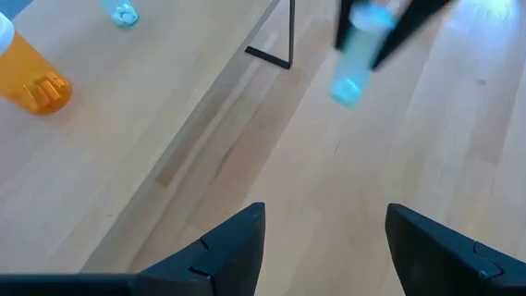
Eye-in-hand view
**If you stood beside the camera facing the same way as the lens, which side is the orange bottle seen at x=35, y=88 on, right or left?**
left

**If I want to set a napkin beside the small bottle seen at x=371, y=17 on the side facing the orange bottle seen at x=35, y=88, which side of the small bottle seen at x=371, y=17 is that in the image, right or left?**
left

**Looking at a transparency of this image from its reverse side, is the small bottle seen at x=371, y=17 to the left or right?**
left

